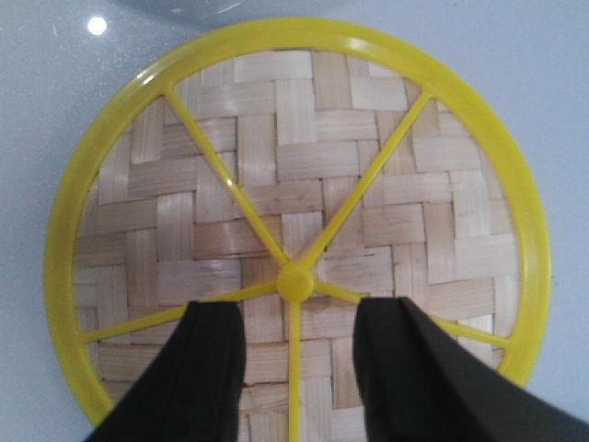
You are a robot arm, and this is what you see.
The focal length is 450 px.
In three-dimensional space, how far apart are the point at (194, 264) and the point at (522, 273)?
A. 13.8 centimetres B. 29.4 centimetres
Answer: A. 13.8 centimetres
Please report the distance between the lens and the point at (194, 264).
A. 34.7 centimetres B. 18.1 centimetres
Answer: B. 18.1 centimetres
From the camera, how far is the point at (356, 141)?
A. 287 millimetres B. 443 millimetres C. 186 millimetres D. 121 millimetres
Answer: C. 186 millimetres
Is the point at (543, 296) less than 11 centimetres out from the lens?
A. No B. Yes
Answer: A. No
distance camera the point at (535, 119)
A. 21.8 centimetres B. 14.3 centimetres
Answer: A. 21.8 centimetres
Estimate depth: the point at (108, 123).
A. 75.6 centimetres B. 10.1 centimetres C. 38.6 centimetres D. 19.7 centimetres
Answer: D. 19.7 centimetres
